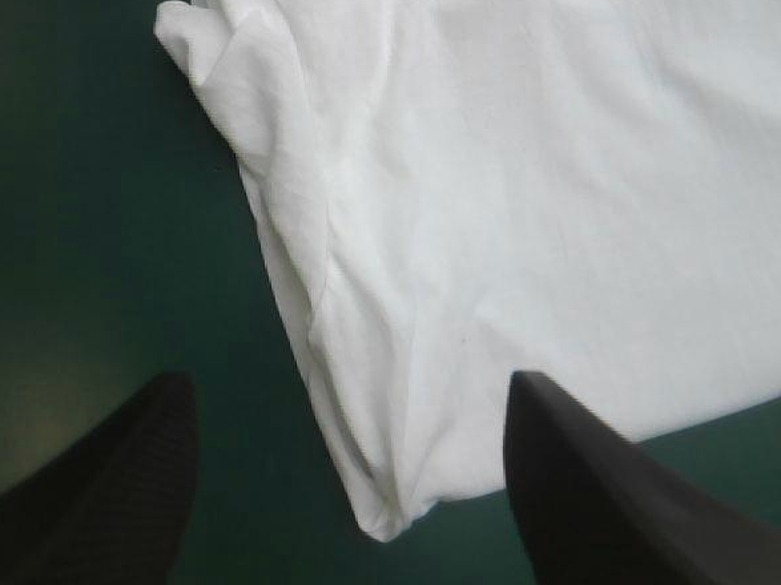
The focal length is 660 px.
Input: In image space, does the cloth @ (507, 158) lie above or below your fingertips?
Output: The cloth @ (507, 158) appears above the fingertips in the 2D image.
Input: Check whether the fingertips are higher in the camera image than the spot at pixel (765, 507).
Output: Yes.
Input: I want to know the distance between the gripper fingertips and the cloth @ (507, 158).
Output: 222 mm away.
